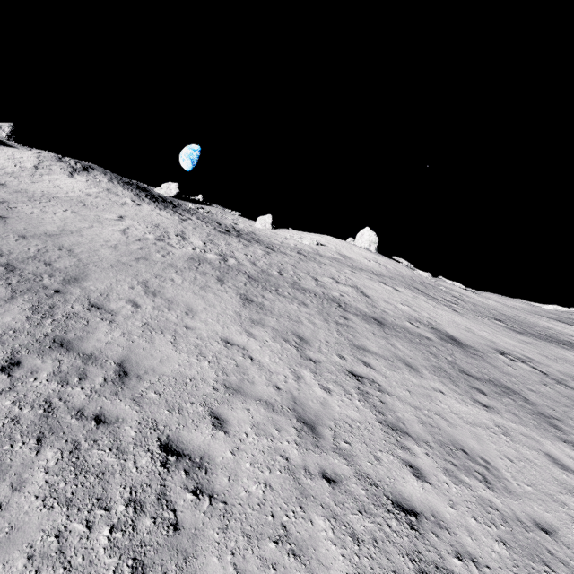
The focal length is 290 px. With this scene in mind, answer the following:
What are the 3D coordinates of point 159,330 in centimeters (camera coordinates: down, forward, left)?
(127, 838, 373)

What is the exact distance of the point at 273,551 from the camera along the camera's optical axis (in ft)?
12.5

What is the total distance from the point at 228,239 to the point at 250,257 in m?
5.57

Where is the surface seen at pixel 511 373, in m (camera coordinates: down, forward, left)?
(3.71, 12.31, -9.64)

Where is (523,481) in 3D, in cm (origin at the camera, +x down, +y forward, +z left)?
(430, 636, -524)

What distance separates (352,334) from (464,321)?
39.0ft

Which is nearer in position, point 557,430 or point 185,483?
point 185,483

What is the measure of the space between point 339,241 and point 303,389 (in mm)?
34107

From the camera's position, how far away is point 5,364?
5.55 metres

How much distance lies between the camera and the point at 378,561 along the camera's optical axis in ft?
13.2

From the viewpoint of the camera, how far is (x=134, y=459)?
4.46 metres

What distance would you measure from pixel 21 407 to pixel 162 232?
18.1 metres

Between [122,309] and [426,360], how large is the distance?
36.6 feet

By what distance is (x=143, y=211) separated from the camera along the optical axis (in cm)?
2730

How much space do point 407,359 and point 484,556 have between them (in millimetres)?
6936

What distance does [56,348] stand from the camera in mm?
6445

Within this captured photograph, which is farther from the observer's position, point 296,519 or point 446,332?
point 446,332

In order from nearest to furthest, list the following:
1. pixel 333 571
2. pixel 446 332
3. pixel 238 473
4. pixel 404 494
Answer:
1. pixel 333 571
2. pixel 238 473
3. pixel 404 494
4. pixel 446 332

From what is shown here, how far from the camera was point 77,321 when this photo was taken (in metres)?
7.68

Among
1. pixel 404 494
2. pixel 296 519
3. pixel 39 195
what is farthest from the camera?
pixel 39 195

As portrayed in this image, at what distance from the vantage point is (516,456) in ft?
23.3

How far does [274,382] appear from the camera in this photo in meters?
7.52

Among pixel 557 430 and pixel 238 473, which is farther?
pixel 557 430
